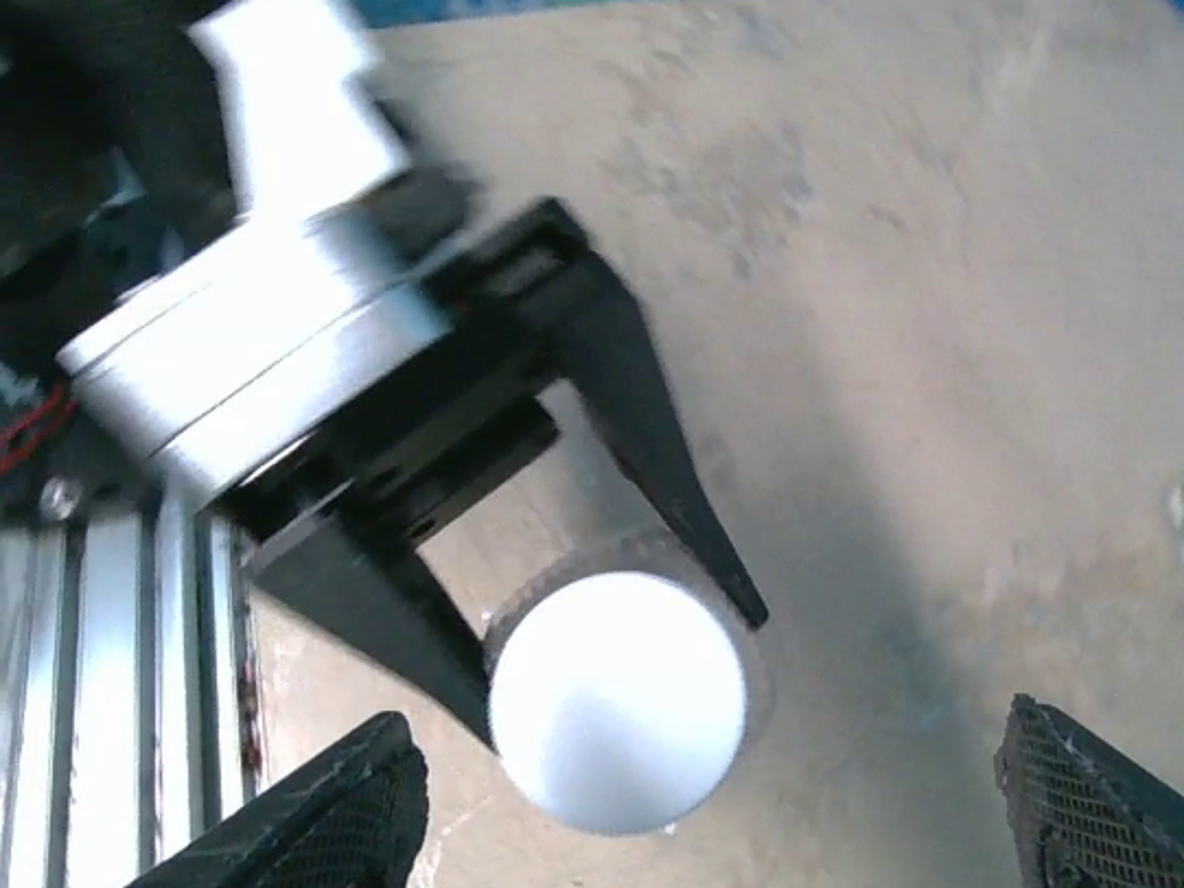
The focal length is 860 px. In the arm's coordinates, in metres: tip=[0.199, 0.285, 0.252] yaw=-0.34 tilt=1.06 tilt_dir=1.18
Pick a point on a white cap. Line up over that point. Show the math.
White cap: pixel (620, 696)
Going straight down, the gripper lands at: (692, 814)
Error right in the picture ≈ -0.011 m
Error up in the picture ≈ 0.015 m
Picture right, in the arm's axes = (cos(yaw), sin(yaw)) = (cos(-0.34), sin(-0.34)) = (0.943, -0.333)
Picture up, in the arm's axes = (-sin(yaw), cos(yaw)) = (0.333, 0.943)
Move = error right × picture right + error up × picture up = -0.011 × (0.943, -0.333) + 0.015 × (0.333, 0.943) = (-0.005, 0.018) m
Goal = tip + move = (0.199, 0.285) + (-0.005, 0.018) = (0.194, 0.303) m
Length of the move = √((-0.005)² + 0.018²) = 0.019 m
Lined up already (within 0.02 m)? 0.019 < 0.02, so yes
